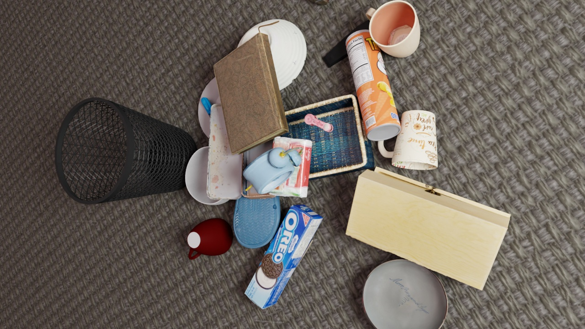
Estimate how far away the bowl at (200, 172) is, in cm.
96.4
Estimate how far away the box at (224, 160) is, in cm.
89.7
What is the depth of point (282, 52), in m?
0.879
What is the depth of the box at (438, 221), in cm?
75.6
